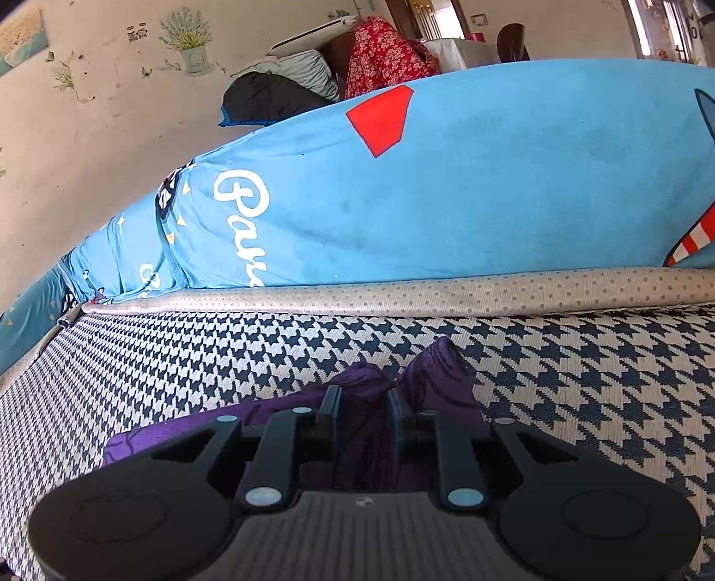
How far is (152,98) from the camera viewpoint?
4.042ft

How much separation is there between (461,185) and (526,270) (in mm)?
81

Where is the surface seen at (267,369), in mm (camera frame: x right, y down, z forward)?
(-73, 63, 264)

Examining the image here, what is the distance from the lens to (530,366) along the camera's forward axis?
179 mm

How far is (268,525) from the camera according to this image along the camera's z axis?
0.046 metres

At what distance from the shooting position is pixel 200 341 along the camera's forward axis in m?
0.343

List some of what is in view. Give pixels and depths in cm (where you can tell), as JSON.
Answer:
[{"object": "dotted beige edge strip", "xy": [454, 290], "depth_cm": 25.2}, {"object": "purple garment", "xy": [435, 373]}]

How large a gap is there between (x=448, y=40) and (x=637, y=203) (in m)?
1.492

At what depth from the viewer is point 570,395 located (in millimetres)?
152

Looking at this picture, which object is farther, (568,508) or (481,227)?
(481,227)

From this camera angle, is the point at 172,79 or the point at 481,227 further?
the point at 172,79

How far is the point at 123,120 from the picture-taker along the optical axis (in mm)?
1152

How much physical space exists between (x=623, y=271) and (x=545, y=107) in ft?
0.418

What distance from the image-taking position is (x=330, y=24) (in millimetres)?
985

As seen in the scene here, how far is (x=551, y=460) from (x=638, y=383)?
12.7 centimetres

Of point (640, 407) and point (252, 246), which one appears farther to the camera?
point (252, 246)

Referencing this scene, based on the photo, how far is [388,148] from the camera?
10.26 inches

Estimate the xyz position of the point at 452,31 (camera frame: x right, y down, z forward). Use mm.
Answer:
(1052, -2971, 2985)
